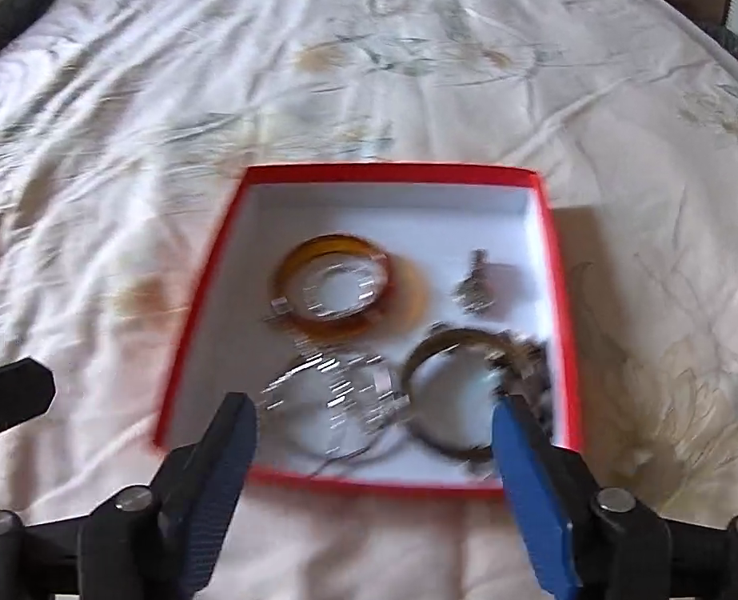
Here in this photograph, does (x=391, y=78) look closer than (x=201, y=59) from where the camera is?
Yes

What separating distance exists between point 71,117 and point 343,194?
414 millimetres

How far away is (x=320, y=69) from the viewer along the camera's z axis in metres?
0.506

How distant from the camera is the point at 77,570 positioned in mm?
58

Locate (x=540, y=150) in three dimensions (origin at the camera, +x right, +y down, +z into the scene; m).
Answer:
(0.135, -0.116, 0.358)

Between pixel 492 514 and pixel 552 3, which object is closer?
pixel 492 514

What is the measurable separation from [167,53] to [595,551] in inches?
29.06

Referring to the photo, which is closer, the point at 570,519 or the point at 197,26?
the point at 570,519

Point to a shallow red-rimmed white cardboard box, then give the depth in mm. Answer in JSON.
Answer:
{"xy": [555, 308], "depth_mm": 256}

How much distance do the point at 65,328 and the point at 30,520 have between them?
147 mm

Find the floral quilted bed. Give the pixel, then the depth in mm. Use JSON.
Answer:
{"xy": [43, 180], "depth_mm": 430}

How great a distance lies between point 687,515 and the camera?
19.4cm

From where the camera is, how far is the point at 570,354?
0.232 meters

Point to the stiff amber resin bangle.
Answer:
(355, 288)

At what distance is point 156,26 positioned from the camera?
73.7 centimetres

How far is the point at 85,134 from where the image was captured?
0.477m

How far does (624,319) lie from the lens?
0.266 meters

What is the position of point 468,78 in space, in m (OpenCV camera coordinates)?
(0.100, -0.222, 0.453)

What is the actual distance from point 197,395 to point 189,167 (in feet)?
0.760

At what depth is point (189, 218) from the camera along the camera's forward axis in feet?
1.213
